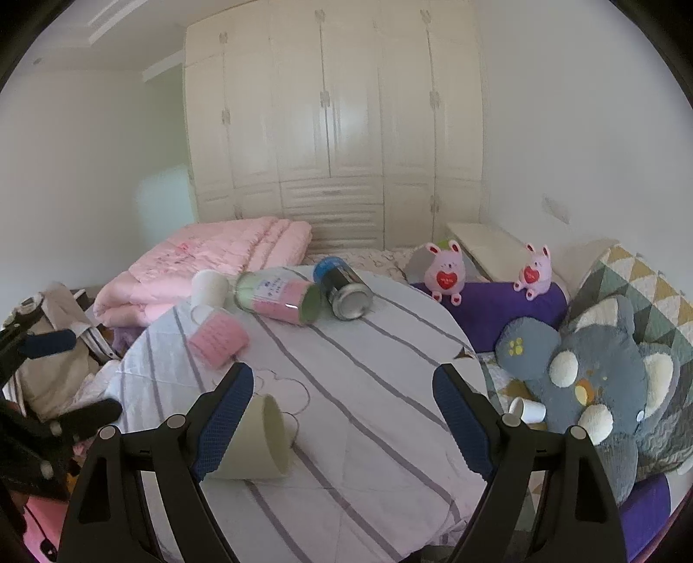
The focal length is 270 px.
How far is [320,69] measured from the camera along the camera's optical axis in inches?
54.75

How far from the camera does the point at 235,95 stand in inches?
59.00

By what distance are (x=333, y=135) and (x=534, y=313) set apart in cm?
172.0

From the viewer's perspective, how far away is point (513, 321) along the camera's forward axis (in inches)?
25.38

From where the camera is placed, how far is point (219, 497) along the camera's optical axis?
17.4 cm

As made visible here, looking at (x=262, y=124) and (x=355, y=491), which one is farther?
(x=262, y=124)

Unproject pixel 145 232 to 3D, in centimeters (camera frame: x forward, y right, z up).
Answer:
(240.4, -225.5, 74.0)

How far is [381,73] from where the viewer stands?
1384mm

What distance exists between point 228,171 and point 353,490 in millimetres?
2229

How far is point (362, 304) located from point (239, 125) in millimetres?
1999

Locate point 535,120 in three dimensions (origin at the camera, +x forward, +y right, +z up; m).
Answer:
(0.885, 1.021, 0.928)

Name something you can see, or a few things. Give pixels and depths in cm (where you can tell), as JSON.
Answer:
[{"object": "folded pink quilt", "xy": [208, 264]}, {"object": "grey plush pillow", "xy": [597, 373]}, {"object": "purple cushion", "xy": [498, 308], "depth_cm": 66.9}, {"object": "cream wardrobe", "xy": [333, 130], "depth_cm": 166.1}]

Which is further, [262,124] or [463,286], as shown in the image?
[262,124]

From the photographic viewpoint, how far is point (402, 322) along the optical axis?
39.0 cm

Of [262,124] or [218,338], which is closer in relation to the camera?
[218,338]

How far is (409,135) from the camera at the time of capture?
1.634 m

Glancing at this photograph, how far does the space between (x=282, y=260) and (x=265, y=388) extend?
38.15 inches

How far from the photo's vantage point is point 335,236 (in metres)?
2.074
